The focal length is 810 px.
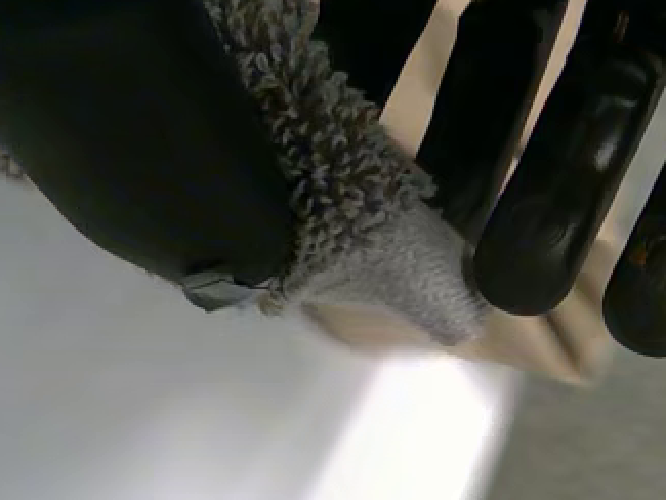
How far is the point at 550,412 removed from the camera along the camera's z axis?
89.3 centimetres

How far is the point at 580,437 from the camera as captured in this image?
0.892 meters

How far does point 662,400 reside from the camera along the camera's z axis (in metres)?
0.813

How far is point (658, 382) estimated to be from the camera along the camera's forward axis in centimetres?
80.5

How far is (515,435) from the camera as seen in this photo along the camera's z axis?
0.934 m

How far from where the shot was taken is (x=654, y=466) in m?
0.868
